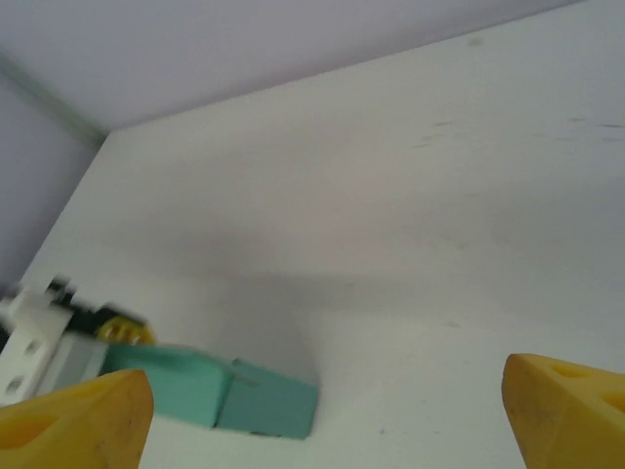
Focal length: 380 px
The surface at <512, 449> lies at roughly 24.0 centimetres from the camera.
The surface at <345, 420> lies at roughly 29.9 centimetres from the camera.
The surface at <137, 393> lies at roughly 8.9 centimetres from the camera.
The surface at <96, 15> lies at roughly 52.8 centimetres from the camera.
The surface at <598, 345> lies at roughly 24.5 centimetres from the camera.
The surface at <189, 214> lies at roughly 54.2 centimetres from the camera.
